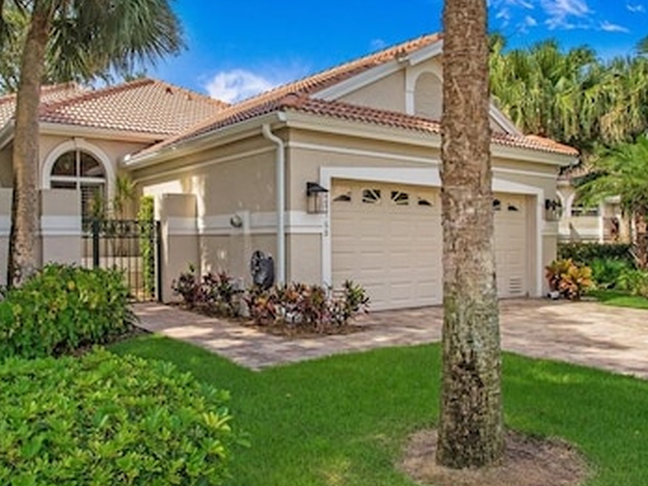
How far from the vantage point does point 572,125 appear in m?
18.8

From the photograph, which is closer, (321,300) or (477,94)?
(477,94)

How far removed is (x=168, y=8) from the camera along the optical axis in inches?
404

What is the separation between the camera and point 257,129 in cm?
1112

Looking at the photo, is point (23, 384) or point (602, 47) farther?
point (602, 47)

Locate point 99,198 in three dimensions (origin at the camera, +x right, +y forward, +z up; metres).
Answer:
(-6.26, 16.62, 1.25)

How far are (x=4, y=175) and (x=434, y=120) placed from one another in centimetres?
1214

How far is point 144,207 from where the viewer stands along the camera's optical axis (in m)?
14.7

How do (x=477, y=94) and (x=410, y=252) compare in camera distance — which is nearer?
(x=477, y=94)

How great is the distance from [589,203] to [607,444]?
12.0 meters

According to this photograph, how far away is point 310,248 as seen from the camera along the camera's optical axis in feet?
36.5

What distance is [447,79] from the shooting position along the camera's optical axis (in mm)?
4293

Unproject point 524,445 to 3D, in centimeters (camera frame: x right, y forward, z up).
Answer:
(157, 483, -159)

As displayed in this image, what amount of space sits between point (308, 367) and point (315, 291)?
2768 millimetres

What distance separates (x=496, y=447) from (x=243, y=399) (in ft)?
8.60

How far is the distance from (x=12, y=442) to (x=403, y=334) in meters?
8.03

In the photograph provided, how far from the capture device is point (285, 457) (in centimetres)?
448

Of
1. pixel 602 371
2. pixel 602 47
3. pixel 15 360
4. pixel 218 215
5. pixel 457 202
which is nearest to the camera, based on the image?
pixel 15 360

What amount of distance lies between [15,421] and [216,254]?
1060cm

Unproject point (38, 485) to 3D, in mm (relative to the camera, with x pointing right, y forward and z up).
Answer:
(-1013, 2113, -856)

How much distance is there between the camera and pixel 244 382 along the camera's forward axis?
6.63 metres

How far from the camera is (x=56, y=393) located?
2829 millimetres

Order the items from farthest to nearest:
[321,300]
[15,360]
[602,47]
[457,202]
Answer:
[602,47], [321,300], [457,202], [15,360]
